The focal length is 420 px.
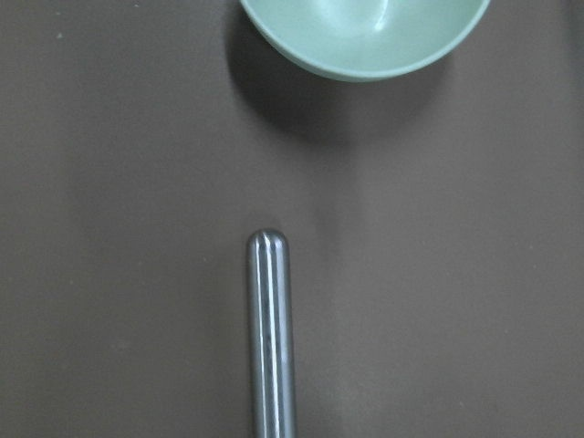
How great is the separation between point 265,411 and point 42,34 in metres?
0.246

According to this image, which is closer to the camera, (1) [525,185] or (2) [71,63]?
(2) [71,63]

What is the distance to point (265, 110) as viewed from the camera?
249mm

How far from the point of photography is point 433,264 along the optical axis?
0.258m

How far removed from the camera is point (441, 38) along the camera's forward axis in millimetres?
210

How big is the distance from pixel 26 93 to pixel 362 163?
7.77 inches

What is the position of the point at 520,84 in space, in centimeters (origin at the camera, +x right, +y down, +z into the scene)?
(14.1, -8.2, 26.0)

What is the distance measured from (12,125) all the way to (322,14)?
188 millimetres

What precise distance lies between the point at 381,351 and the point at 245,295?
90 millimetres

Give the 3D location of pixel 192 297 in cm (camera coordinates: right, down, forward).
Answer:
(-5.9, 4.6, 24.7)

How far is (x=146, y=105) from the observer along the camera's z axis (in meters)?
0.244

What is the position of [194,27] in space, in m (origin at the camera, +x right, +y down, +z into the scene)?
(-0.057, -0.110, 0.245)

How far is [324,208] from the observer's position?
0.828 ft

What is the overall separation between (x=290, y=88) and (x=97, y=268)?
15.4cm

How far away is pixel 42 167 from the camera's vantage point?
0.240 meters

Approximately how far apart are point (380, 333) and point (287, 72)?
166 millimetres

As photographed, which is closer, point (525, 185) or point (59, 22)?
point (59, 22)

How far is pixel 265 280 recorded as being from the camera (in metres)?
0.231

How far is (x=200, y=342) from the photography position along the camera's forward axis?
248 mm

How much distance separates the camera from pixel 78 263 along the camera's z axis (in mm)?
242
